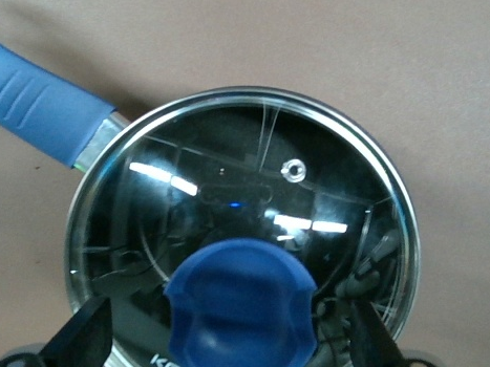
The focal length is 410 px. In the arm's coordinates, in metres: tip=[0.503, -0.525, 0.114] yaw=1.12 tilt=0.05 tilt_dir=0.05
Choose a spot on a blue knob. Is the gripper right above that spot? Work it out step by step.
Blue knob: at (239, 311)
Spot straight below the gripper: (231, 323)
Offset right in the picture ≈ 0.004 m
Offset up in the picture ≈ 0.010 m
Picture right, in the arm's axes = (cos(yaw), sin(yaw)) = (cos(1.12), sin(1.12)) = (0.436, 0.900)
Picture up, in the arm's axes = (-sin(yaw), cos(yaw)) = (-0.900, 0.436)
Move = offset right × picture right + offset up × picture up = 0.004 × (0.436, 0.900) + 0.010 × (-0.900, 0.436) = (-0.007, 0.008) m
Goal = tip + move = (0.503, -0.525) + (-0.007, 0.008) = (0.496, -0.517) m
Length of the move = √((-0.007)² + 0.008²) = 0.011 m
Lined up (within 0.02 m)? 0.011 < 0.02, so yes
